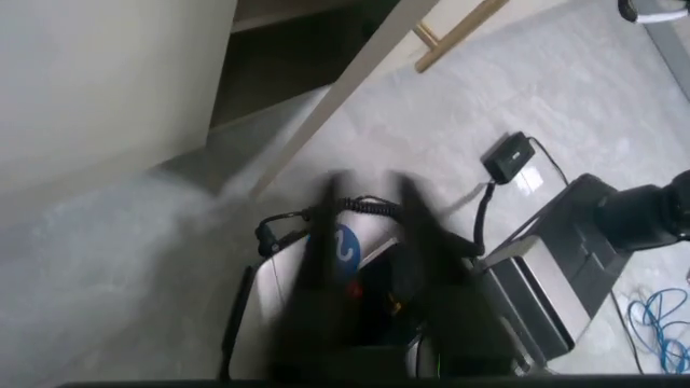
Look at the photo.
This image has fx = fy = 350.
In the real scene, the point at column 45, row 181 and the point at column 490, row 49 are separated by 1261mm, point to point.
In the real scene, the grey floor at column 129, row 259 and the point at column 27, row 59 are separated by 507mm, point to point.
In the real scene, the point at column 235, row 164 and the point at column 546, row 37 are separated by 1284mm, point to point.
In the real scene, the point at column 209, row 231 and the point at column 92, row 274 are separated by 220mm, point to point.
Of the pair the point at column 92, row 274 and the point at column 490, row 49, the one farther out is the point at column 490, row 49.
